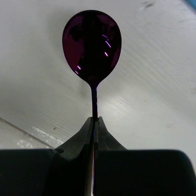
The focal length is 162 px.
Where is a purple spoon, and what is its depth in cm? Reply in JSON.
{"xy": [92, 42], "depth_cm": 11.5}
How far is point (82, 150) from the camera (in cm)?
7.3
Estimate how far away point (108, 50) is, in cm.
11.7
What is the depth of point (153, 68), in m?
0.14
